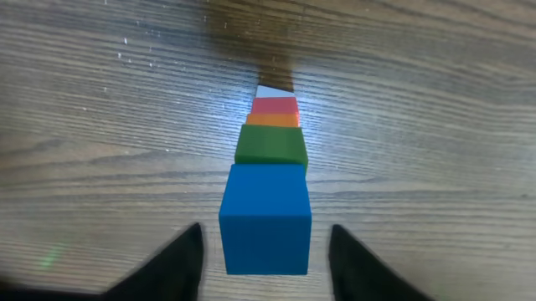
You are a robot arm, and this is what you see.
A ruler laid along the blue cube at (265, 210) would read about 1.4 inches.
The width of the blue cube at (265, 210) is 1.0 inches.
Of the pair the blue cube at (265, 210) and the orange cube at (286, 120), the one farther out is the orange cube.
